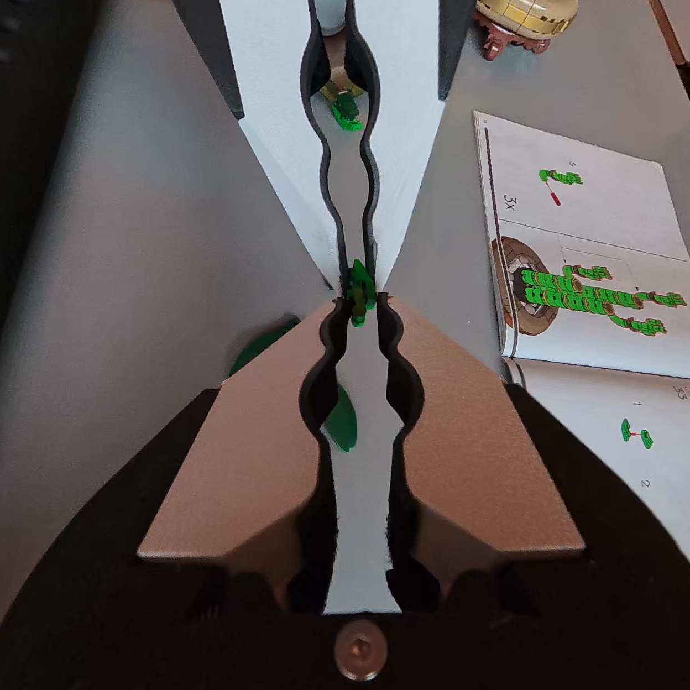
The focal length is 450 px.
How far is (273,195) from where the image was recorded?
25.4 cm

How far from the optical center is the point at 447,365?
101 mm

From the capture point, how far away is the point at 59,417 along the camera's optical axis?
18.9 centimetres

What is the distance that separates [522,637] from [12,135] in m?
0.260

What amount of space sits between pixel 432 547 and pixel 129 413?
16.4 centimetres

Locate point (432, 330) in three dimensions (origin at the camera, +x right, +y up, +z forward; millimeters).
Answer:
(23, 4, 113)

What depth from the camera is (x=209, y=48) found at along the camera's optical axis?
5.08 inches

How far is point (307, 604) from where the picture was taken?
7.28 inches

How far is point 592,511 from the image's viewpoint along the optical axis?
6.8cm

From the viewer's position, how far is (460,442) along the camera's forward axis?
81 mm

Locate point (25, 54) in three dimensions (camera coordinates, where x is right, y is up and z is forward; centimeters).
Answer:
(-15.2, 14.0, 22.1)

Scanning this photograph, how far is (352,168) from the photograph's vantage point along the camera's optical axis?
276 millimetres

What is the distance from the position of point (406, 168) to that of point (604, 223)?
0.250 m

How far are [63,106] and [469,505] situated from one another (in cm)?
26.8

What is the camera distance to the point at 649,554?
62 millimetres

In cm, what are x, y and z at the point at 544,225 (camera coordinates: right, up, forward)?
(14.0, 8.4, 30.1)
